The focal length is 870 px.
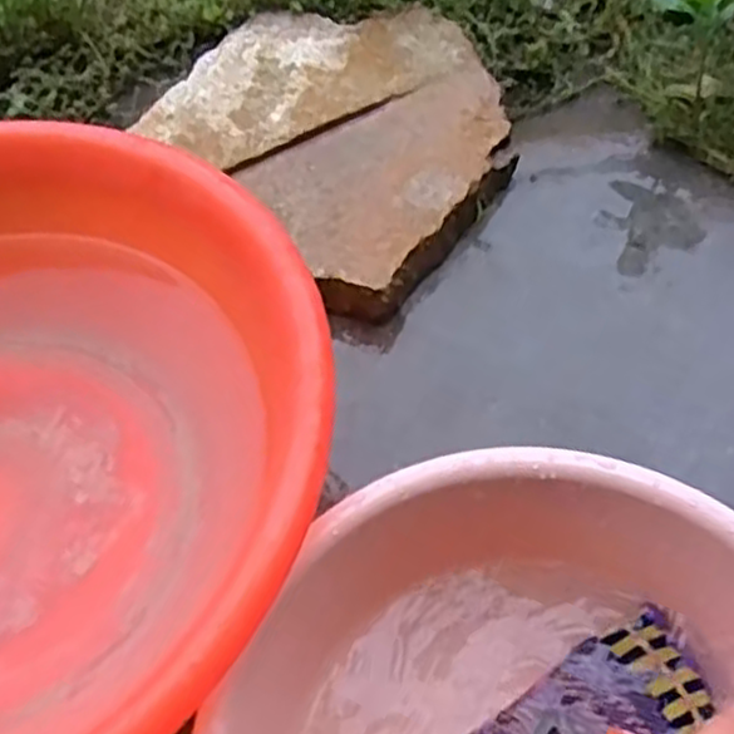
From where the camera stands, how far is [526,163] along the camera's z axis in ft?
2.96

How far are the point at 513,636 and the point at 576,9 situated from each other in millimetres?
771

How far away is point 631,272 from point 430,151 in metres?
0.23

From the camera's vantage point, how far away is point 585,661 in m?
0.55

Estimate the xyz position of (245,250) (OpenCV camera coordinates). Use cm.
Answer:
(-8.4, -8.0, 59.8)

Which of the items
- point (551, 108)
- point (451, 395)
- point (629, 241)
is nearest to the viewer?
point (451, 395)

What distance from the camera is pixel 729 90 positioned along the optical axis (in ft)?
3.07

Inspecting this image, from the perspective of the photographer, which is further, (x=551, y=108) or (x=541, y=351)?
(x=551, y=108)

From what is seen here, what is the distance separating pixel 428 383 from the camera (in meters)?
0.73

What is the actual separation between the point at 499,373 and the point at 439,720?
29.7cm

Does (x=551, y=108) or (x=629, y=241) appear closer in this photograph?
(x=629, y=241)

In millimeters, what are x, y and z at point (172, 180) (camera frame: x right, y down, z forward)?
(-146, -140, 649)

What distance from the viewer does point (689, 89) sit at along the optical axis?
0.92 m

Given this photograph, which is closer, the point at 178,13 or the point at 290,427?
the point at 290,427

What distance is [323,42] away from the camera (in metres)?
0.97

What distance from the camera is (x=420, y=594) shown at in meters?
0.57

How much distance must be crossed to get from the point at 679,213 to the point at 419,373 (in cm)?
32.7

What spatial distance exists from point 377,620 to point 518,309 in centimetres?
33.5

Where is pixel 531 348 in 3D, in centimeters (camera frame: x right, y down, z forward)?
(14.2, -1.6, 75.6)

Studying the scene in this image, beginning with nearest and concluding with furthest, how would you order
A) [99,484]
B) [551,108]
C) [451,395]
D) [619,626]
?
[619,626], [99,484], [451,395], [551,108]

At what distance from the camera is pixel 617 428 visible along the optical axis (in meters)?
0.70

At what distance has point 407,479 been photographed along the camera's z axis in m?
0.52

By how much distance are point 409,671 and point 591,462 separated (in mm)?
176
